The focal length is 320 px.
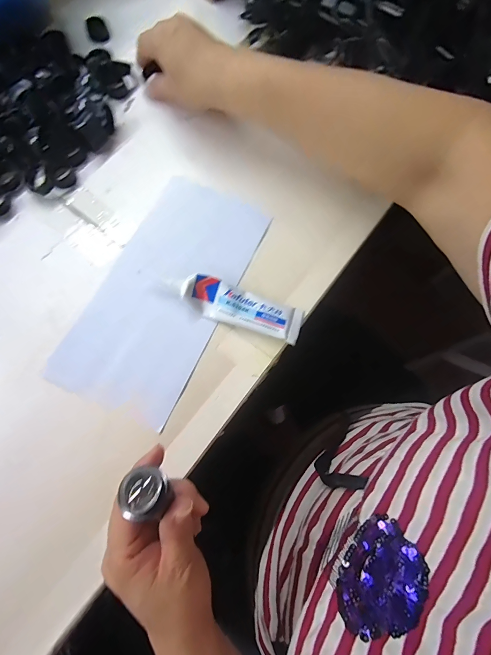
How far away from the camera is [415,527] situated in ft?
0.719

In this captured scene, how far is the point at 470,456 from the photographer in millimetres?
216

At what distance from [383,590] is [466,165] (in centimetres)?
29.5

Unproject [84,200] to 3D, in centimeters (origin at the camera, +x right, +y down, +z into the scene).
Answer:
(-16.6, -13.0, 33.3)

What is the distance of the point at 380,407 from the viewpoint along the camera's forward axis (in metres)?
0.430

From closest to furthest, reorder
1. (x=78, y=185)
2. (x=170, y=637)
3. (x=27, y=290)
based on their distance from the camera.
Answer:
(x=170, y=637), (x=27, y=290), (x=78, y=185)

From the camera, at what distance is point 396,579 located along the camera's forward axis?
0.208 m

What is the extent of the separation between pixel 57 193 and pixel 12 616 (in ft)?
1.220

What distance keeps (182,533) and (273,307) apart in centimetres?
18.8

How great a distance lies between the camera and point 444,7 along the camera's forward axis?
1.149 feet

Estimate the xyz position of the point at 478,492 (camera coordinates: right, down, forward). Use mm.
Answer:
(150, 107, 204)

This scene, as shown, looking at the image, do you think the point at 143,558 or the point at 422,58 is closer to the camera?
the point at 143,558

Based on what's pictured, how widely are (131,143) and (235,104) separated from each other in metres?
0.127

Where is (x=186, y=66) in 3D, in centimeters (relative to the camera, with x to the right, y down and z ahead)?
(-5.6, -24.4, 31.1)

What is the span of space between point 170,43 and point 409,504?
449 millimetres

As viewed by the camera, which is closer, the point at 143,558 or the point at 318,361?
the point at 143,558

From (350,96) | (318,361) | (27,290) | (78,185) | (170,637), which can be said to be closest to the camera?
(170,637)

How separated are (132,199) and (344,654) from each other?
0.410 metres

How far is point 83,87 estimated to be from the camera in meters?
0.349

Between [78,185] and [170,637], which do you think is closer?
[170,637]

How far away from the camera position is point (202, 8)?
43.5 centimetres

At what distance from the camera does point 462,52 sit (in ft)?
1.194

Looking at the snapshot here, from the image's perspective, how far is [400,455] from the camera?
0.839 ft
